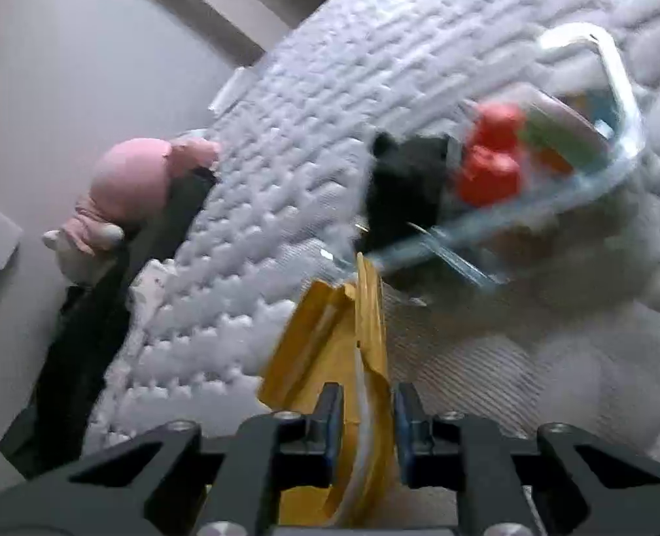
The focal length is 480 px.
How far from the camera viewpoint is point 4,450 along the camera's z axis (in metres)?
0.745

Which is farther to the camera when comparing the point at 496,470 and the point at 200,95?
the point at 200,95

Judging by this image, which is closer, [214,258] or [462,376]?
[462,376]

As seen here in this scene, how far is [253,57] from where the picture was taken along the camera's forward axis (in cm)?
172.3

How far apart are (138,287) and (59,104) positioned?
882 mm

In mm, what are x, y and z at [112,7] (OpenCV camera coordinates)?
(-774, -910, 1409)

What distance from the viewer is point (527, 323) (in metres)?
0.217

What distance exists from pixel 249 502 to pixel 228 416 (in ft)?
1.126

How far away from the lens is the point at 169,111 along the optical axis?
58.94 inches

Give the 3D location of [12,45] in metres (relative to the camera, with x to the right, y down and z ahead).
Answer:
(-0.996, -0.690, 1.159)

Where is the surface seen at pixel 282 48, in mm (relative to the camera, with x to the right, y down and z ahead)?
(-151, -671, 1383)

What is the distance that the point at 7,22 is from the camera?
1.147m

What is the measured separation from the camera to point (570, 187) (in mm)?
174

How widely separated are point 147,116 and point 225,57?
43.4 cm

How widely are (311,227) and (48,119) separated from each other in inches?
46.25

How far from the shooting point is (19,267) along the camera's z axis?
43.02 inches

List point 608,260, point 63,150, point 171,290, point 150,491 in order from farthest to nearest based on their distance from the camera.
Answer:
point 63,150 → point 171,290 → point 608,260 → point 150,491

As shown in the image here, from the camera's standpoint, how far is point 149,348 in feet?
2.190

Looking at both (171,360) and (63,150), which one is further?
(63,150)

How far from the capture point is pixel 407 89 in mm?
486

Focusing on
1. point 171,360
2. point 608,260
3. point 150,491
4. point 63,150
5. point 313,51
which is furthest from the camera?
point 63,150

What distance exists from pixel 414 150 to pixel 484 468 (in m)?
0.229

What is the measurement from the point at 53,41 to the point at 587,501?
5.558ft
